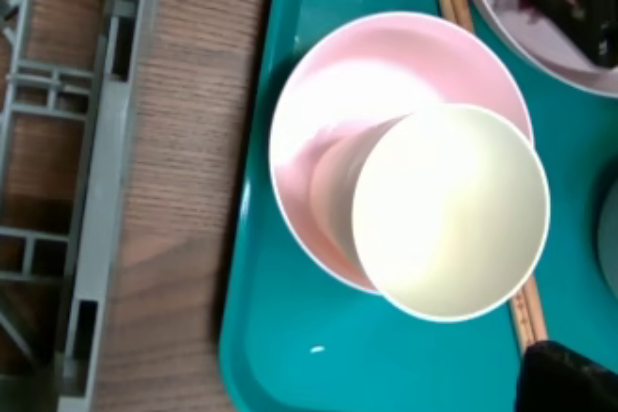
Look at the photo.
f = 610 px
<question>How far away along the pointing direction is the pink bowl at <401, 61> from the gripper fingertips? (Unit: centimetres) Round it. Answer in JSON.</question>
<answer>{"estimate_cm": 19}</answer>
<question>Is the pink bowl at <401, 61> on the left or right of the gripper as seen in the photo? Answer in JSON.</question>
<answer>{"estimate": "right"}</answer>
